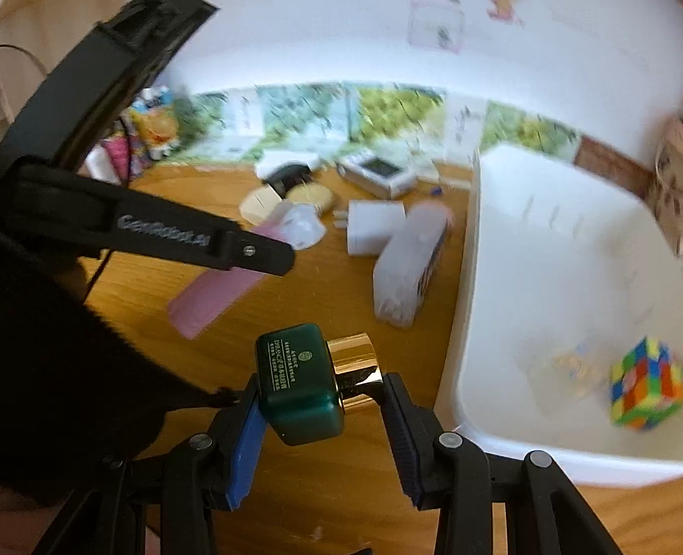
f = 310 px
Which has the lower depth value, point x=312, y=338 or point x=158, y=223?

point x=158, y=223

Has the green bottle near x=302, y=387 got more than 4 centimeters of space between it and the camera? (Y/N)

Y

How far is point x=565, y=332 from me, looking through this camera?

24 centimeters

camera distance: point x=332, y=101 less than point x=482, y=365? (Y/N)

N

Quick one: point x=254, y=292 or point x=360, y=554, which is farther out from the camera?

point x=254, y=292

What's the as-the-crow-flies distance from point x=312, y=338 to the green bottle near x=302, y=387?

2 centimeters

